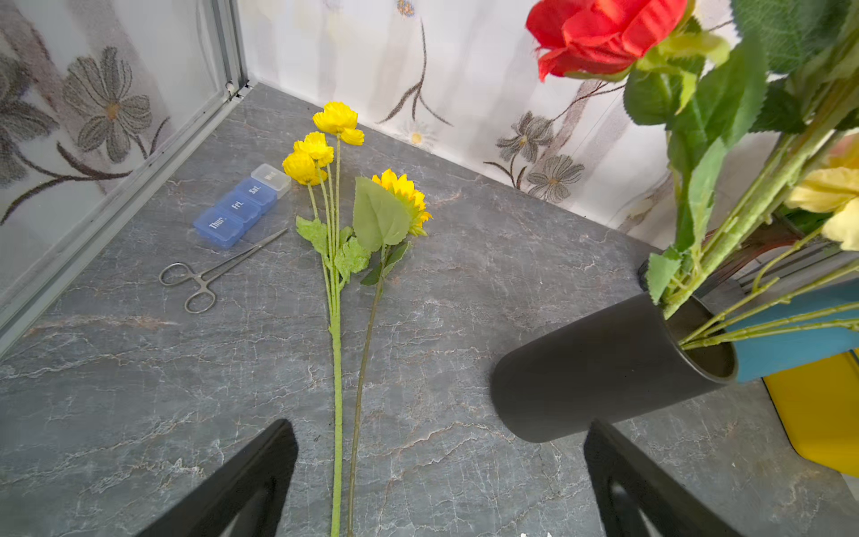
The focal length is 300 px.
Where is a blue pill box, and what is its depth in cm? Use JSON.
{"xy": [219, 226], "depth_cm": 31.8}
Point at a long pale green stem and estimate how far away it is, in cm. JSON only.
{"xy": [380, 284], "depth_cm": 34.6}
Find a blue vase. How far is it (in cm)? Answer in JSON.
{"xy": [767, 355], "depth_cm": 47.0}
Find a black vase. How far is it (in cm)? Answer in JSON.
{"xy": [610, 368], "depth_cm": 22.3}
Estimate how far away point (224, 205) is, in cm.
33.0
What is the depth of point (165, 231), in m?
0.316
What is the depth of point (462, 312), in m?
0.395
